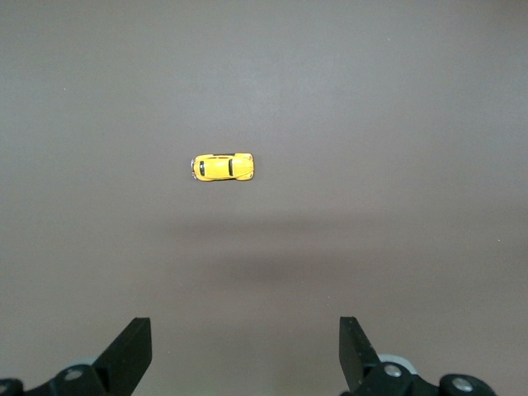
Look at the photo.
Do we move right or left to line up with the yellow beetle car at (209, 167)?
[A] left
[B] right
[A]

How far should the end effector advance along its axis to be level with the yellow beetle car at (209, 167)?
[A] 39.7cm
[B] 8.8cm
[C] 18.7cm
[A]

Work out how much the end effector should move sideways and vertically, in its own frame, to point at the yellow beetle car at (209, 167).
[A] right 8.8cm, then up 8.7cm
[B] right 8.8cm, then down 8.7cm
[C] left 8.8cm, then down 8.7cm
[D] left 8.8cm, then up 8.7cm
[D]

